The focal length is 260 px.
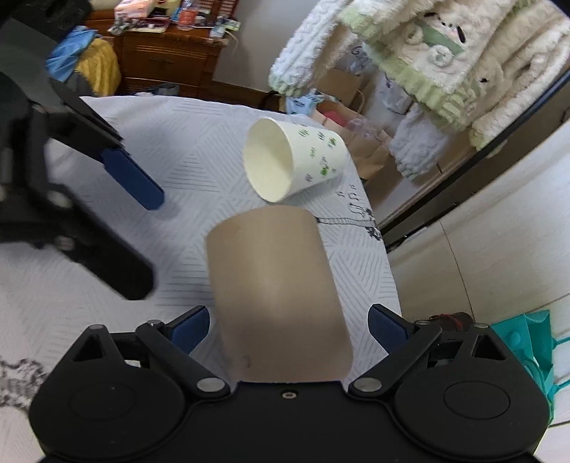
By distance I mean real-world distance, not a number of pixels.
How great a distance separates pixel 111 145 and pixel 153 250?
84 millimetres

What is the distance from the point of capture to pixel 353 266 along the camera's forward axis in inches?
9.71

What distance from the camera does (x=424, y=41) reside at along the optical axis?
0.340 metres

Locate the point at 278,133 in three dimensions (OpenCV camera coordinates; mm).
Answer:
(-7, -98, 208)

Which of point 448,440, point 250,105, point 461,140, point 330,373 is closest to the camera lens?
point 448,440

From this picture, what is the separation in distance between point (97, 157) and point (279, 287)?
14.7 centimetres

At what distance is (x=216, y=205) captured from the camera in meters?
0.218

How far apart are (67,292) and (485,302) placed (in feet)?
2.711

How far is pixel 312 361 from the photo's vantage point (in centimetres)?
10.9

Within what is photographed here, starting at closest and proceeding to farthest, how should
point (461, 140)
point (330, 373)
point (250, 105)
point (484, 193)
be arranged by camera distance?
point (330, 373) → point (484, 193) → point (461, 140) → point (250, 105)

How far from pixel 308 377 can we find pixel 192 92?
1133 millimetres

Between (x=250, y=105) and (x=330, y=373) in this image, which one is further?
(x=250, y=105)

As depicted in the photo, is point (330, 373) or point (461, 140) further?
point (461, 140)

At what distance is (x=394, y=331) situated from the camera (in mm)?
101

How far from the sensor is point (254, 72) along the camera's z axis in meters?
1.169

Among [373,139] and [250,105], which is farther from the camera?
[250,105]

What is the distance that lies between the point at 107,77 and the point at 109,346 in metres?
1.039

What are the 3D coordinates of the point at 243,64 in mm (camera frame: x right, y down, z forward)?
(-226, -956, 1113)

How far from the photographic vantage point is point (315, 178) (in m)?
0.224

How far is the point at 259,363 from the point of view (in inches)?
4.34

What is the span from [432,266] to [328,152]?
26.53 inches

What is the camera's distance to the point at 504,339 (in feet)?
1.210

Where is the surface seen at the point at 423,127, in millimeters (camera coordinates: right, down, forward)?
(422, -380, 685)
